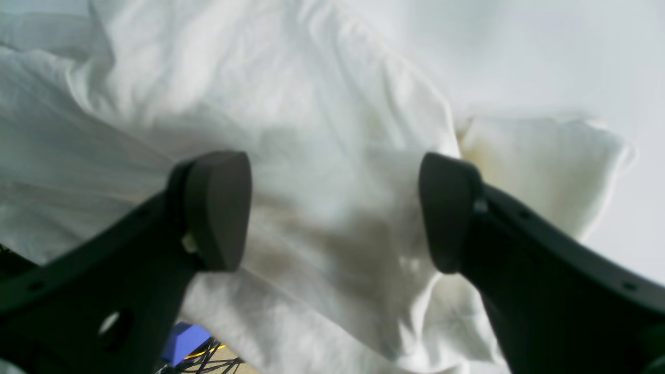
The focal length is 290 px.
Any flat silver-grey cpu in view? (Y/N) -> N
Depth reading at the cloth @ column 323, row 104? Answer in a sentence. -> The depth is 16.2 centimeters.
